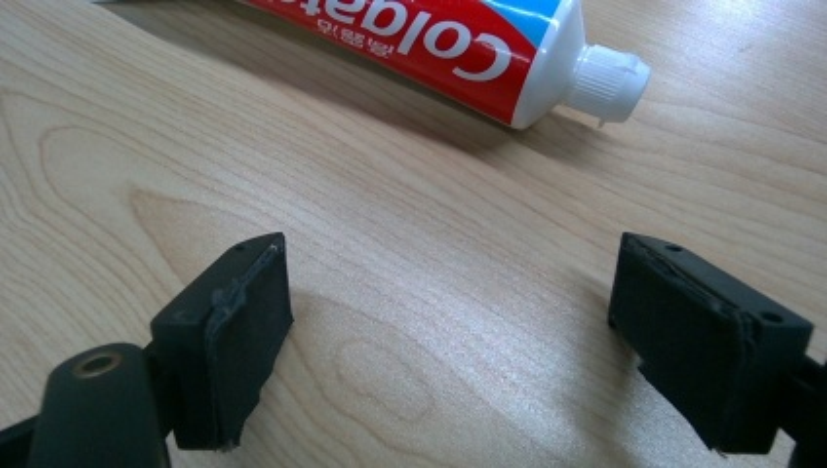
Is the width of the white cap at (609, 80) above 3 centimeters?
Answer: No
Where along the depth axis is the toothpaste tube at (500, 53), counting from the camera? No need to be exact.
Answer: ~11 centimeters
